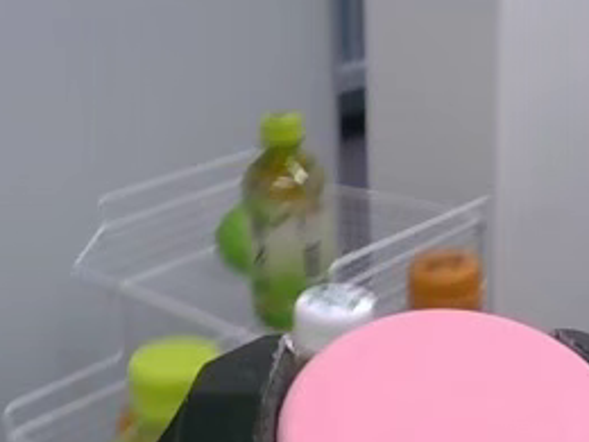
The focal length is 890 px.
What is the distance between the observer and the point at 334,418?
0.08 metres

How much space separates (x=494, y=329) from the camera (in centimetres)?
8.6

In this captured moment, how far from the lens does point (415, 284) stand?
0.36 meters

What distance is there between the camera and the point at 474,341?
0.279ft

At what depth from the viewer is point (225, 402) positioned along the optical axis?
7.8 cm

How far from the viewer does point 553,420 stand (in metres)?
0.07

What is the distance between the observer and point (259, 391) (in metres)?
0.08

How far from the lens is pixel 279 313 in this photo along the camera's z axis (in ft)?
2.16

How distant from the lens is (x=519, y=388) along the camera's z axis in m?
0.08
